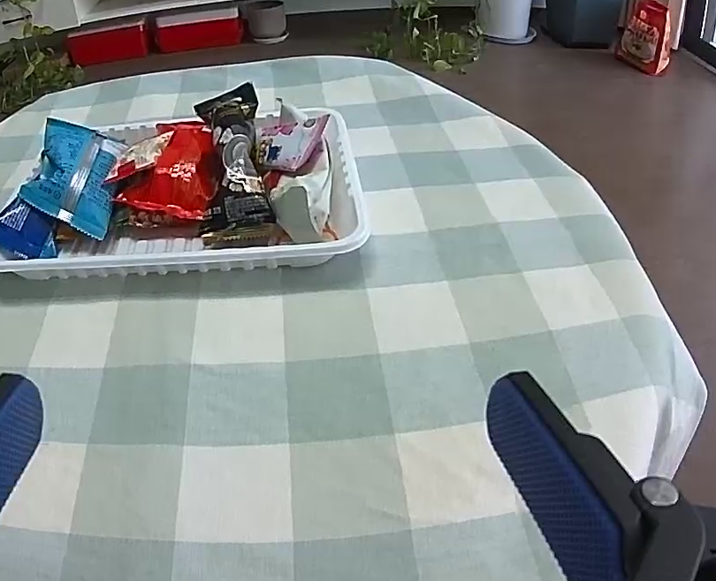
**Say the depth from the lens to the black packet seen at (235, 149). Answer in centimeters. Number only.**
38.1

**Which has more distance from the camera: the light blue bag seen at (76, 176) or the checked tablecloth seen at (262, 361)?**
light blue bag

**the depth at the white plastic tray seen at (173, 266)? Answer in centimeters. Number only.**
35.4

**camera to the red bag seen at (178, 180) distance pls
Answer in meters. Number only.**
0.380

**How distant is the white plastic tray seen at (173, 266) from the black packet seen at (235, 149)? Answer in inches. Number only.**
3.9

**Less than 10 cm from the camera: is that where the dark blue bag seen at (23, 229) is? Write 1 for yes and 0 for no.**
0

